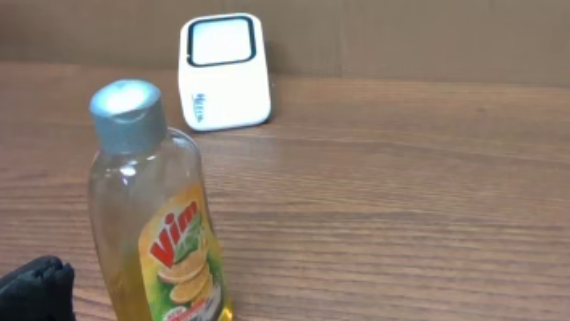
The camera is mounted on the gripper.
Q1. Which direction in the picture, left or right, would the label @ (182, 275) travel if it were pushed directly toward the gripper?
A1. right

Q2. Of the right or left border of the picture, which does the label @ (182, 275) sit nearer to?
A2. left

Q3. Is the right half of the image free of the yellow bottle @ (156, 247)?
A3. yes

